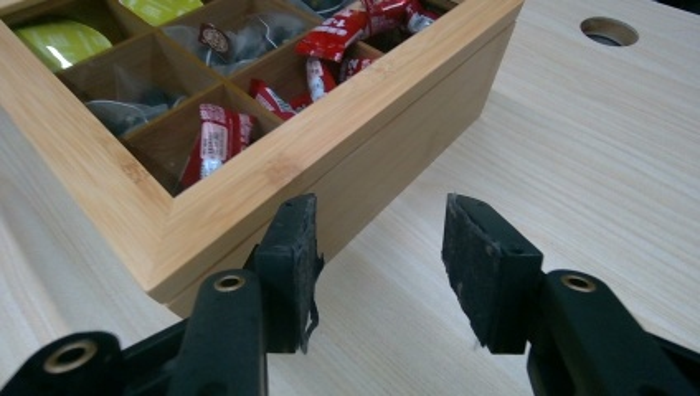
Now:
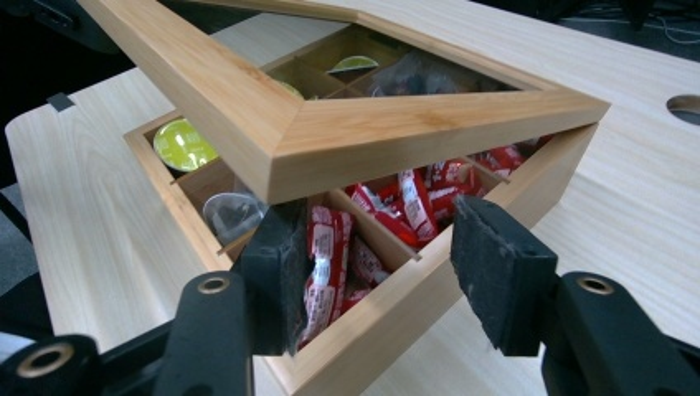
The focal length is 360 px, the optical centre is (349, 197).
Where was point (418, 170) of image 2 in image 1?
[327, 68]
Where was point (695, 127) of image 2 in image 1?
[603, 46]
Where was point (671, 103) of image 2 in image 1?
[584, 25]
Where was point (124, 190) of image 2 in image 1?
out of view
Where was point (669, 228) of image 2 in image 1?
[577, 137]
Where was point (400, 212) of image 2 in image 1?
hidden
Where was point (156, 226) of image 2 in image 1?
[29, 159]
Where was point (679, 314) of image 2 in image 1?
[581, 211]
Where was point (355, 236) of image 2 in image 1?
hidden
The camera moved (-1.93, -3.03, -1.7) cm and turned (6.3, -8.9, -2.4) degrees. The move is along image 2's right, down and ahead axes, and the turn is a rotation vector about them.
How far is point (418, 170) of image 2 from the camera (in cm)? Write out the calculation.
Match in image 1: (327, 68)
Lens distortion: small
Without the rotation = (327, 68) rotated by (-6.3, 8.9, 2.4) degrees = (387, 111)
Disparity in y = 111 − 170 = -59 px
Pixels from centre = 111 − 197 = -86 px
Depth = (focal length × move down − pixels from centre × move ahead) / disparity = (360 × (-3.03) − (-86) × (-1.7)) / (-59) = (-1090.8 − 146.2) / (-59) = -1237 / (-59) = 21.0 cm
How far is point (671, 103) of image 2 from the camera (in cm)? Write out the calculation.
Match in image 1: (584, 25)
Lens distortion: small
Without the rotation = (584, 25) rotated by (-6.3, 8.9, 2.4) degrees = (666, 65)
Disparity in y = 65 − 103 = -38 px
Pixels from centre = 65 − 197 = -132 px
Depth = (focal length × move down − pixels from centre × move ahead) / disparity = (360 × (-3.03) − (-132) × (-1.7)) / (-38) = (-1090.8 − 224.4) / (-38) = -1315.2 / (-38) = 34.6 cm
